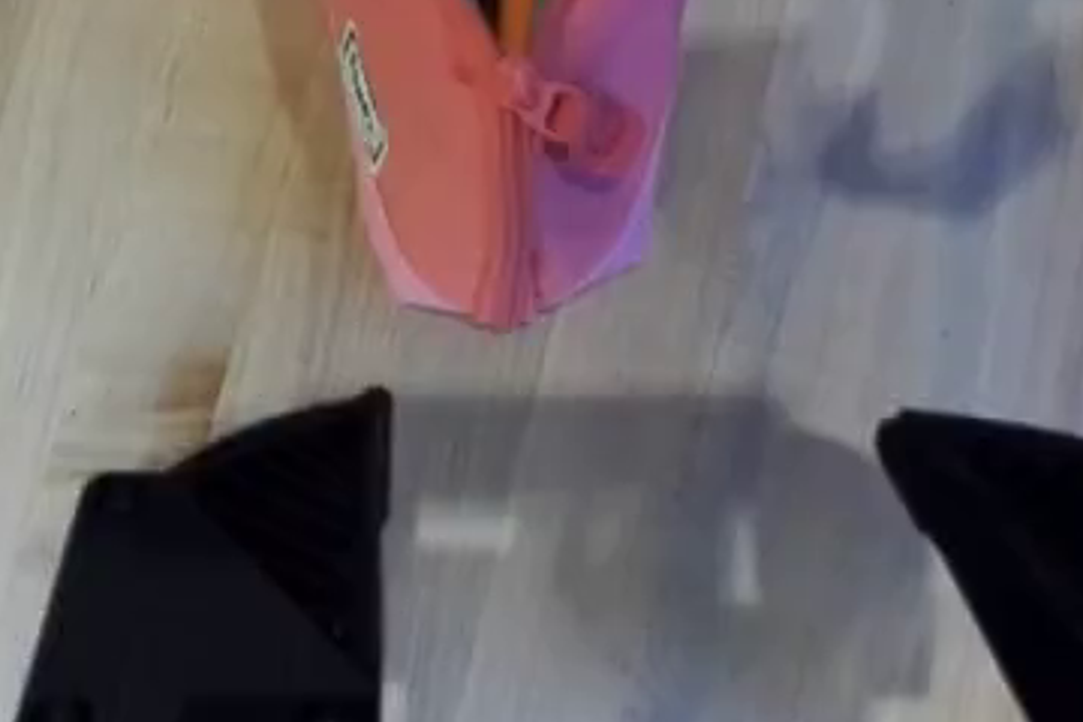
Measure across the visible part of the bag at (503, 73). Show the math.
True span ≈ 9.2 cm
Endpoints: (341, 73), (675, 73)
Span in the image = 675 - 341 = 334 px
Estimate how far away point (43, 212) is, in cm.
34.2
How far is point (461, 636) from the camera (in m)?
0.315
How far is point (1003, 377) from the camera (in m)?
0.314
